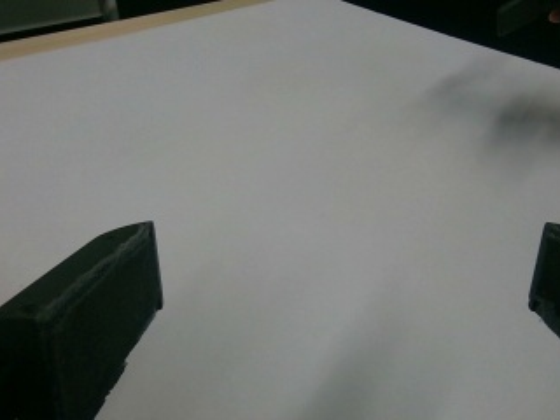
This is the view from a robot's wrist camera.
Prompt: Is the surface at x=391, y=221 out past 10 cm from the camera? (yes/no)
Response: yes

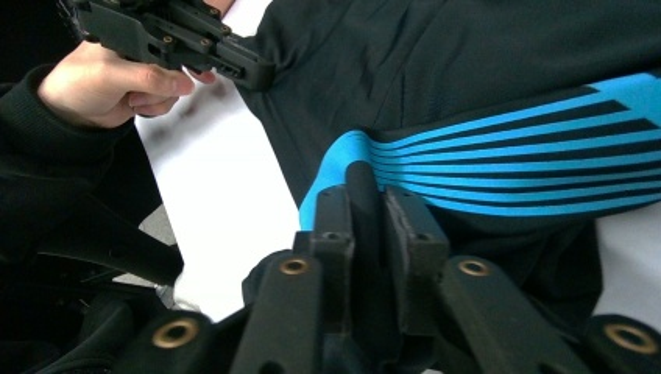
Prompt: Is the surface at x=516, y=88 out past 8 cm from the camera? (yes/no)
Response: yes

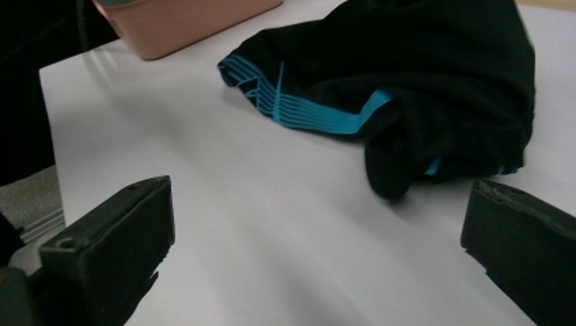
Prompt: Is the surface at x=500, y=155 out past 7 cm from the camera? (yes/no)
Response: yes

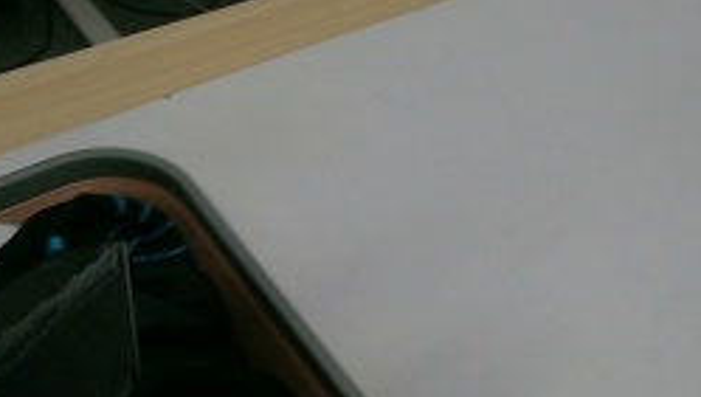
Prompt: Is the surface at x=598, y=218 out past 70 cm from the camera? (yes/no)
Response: no

